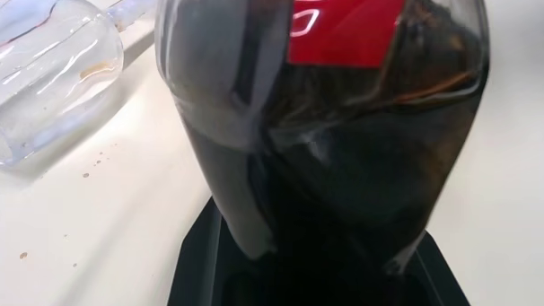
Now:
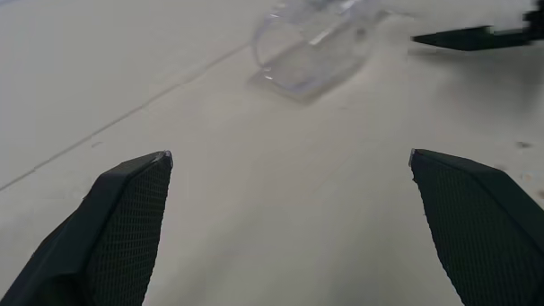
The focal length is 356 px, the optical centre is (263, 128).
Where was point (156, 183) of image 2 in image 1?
on the gripper
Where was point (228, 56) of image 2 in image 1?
out of view
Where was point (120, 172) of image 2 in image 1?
on the gripper
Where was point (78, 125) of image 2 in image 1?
out of view
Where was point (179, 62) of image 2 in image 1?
out of view
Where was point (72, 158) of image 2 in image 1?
out of view
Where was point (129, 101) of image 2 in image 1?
out of view
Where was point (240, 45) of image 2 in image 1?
out of view
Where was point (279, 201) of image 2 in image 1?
out of view
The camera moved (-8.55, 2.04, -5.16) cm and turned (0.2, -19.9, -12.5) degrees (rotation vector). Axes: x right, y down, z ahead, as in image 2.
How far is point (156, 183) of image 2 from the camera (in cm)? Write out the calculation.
Same point in image 1: it moves with the camera, so can't triangulate
Depth ≈ 9.0 cm
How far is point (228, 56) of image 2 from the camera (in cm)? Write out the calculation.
Same point in image 1: out of view, so can't triangulate
Depth ≈ 33.0 cm
